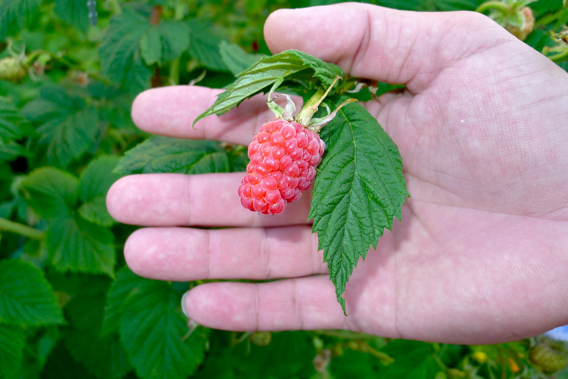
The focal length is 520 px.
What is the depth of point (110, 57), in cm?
24.6
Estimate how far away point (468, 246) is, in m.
0.199
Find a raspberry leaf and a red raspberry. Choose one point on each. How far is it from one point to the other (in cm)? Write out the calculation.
Raspberry leaf: at (355, 190), depth ≈ 17.2 cm
Red raspberry: at (279, 166), depth ≈ 16.1 cm
Difference across the image ≈ 2.6 cm
Depth difference = 17.2 - 16.1 = 1.1 cm
Total distance = sqrt(difference across the image^2 + depth difference^2) = sqrt(2.6^2 + 1.1^2) = 2.8 cm
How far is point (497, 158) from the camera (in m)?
0.189
